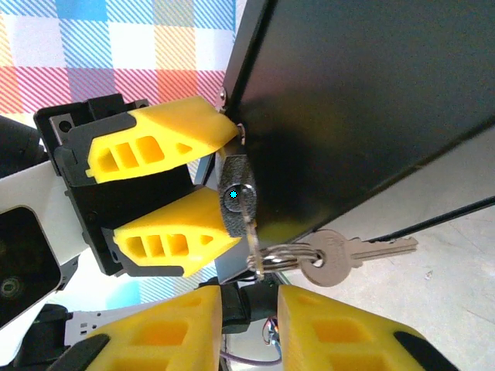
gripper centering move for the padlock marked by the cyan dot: 0.5 centimetres left, 2.3 centimetres up
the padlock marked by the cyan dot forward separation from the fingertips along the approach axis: 2.6 centimetres
